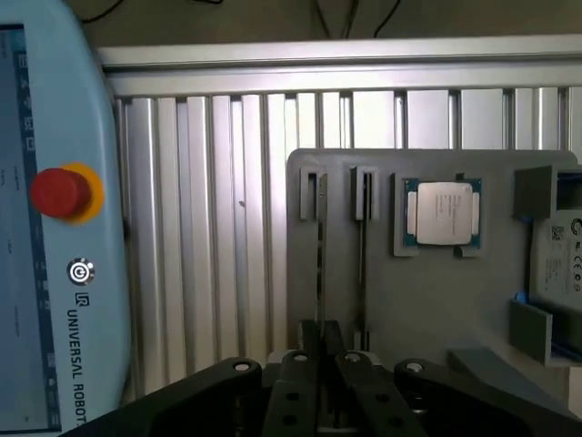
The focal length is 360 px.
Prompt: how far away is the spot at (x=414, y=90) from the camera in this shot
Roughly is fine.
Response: 260 millimetres

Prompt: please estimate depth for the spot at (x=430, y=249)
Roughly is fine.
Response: 255 millimetres

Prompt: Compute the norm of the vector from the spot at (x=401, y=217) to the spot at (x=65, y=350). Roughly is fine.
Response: 238 millimetres

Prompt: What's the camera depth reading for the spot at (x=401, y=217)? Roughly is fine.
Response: 245 millimetres

